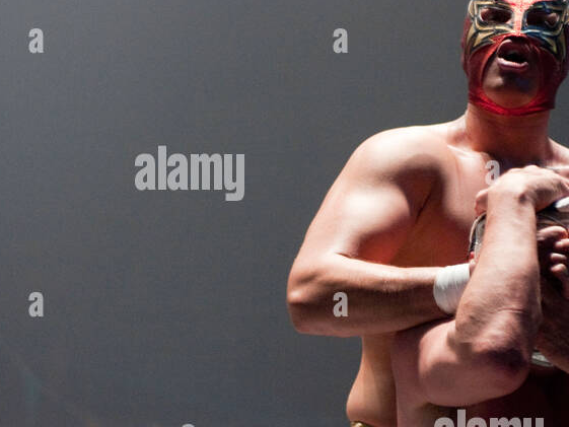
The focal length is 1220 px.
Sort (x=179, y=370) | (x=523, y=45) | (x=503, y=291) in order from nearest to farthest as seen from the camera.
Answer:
1. (x=503, y=291)
2. (x=523, y=45)
3. (x=179, y=370)

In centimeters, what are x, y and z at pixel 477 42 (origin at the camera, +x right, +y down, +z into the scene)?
(46, -41, 301)

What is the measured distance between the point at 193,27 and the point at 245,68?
0.95 ft

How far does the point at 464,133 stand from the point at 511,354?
746 mm

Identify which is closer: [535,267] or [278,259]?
[535,267]

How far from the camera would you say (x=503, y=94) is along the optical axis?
116 inches

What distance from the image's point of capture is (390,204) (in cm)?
282

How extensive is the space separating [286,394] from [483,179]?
248cm

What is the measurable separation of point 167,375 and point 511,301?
2901 millimetres

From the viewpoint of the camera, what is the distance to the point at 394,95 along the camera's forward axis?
5.27 meters

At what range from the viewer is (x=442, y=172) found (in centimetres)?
290

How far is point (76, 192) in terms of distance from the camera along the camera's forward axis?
16.9ft

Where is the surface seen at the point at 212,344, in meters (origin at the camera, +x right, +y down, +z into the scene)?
(-0.31, 0.56, 5.18)

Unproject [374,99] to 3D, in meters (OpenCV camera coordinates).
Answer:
(0.38, -0.48, 5.27)

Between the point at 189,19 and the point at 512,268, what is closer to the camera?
the point at 512,268

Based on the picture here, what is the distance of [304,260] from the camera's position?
108 inches

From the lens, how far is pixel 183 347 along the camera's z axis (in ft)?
17.0

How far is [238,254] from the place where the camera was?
5253 mm

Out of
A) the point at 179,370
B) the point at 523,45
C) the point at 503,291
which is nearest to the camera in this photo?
the point at 503,291

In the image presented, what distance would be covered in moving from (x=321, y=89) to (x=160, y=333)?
49.1 inches

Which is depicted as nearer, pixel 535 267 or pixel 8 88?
pixel 535 267

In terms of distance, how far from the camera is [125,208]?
17.0 feet

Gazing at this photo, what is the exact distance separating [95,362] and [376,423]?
92.5 inches
